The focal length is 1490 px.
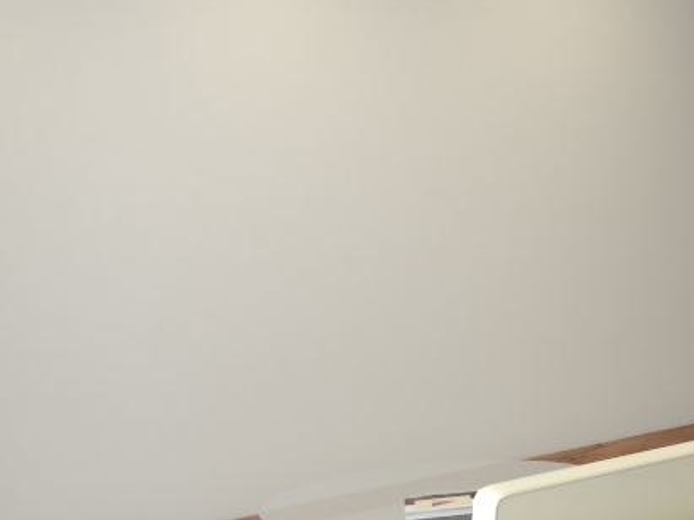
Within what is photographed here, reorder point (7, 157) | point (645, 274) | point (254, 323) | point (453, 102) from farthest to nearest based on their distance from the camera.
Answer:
point (645, 274), point (453, 102), point (254, 323), point (7, 157)

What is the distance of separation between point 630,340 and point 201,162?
2762mm

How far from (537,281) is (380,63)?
150cm

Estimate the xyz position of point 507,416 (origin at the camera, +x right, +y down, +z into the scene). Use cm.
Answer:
(86, 84, 811)

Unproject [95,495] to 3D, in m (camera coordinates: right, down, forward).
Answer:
(-1.12, 1.05, 7.08)

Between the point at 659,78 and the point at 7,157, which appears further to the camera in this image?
the point at 659,78

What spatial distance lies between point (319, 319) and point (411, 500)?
223cm

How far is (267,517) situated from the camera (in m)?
5.74

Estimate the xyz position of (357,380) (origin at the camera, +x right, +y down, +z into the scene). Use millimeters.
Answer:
(58, 605, 7699)

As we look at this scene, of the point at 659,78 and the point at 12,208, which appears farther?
the point at 659,78

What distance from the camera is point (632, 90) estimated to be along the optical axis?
8.54 m

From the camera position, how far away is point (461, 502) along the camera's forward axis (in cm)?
535

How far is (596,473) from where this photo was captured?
3.15 m

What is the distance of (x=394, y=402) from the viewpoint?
25.6 feet

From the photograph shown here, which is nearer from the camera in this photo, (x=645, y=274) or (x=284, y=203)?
(x=284, y=203)

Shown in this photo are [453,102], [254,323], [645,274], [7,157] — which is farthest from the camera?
[645,274]

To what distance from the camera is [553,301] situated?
325 inches

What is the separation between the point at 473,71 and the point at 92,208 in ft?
7.29

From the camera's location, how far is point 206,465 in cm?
733

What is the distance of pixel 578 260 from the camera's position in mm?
8345

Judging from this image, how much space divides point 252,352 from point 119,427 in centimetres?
73

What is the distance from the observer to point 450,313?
7.95 meters

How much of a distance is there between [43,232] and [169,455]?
47.3 inches
